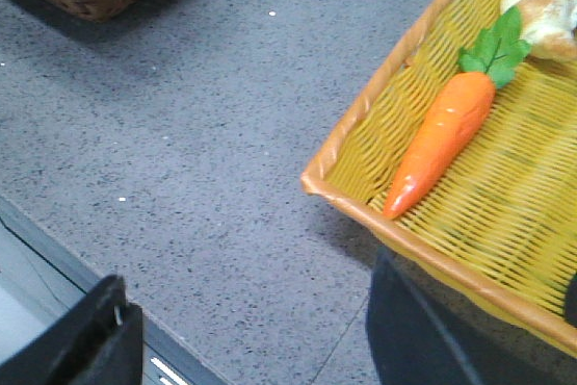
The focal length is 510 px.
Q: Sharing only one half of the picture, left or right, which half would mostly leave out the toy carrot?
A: Left.
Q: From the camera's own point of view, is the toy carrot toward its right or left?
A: Right.
